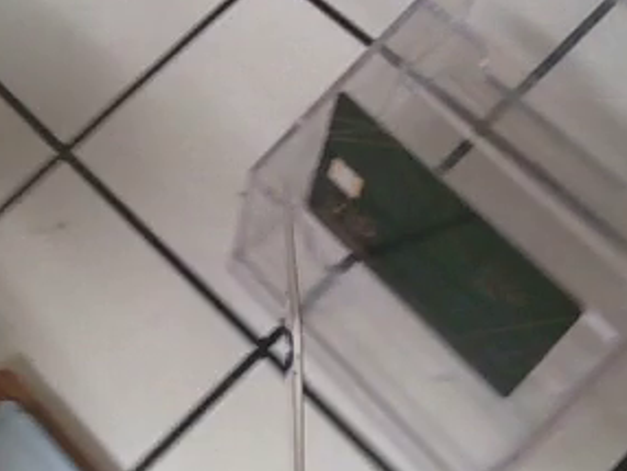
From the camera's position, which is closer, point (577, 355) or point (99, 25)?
point (577, 355)

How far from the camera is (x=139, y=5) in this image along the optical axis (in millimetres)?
317

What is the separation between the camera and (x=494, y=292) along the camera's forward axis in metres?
0.227

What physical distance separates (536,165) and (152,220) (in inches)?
4.94

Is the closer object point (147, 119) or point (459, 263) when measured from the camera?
point (459, 263)

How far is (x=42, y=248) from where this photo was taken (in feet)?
0.939

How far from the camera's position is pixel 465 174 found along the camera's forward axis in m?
0.281

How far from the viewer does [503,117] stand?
0.287m

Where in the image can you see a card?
(297,408)

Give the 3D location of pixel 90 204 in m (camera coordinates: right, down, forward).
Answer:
(-0.075, -0.010, 0.290)

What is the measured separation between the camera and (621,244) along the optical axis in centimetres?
26.8

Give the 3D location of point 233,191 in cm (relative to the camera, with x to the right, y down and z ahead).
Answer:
(-2.7, -1.4, 28.8)

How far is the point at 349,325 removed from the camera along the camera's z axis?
0.875ft

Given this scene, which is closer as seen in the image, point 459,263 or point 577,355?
point 459,263

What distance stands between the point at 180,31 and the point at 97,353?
0.119 meters

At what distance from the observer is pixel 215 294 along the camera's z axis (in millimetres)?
275

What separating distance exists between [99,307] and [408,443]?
0.107m

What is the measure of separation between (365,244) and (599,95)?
9.5cm
